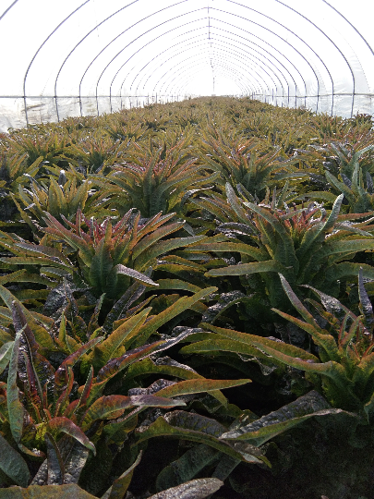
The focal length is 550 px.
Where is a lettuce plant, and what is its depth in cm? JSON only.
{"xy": [153, 180], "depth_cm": 230.3}
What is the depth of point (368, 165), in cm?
259.2
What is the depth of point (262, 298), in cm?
201.2
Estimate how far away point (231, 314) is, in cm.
205.4
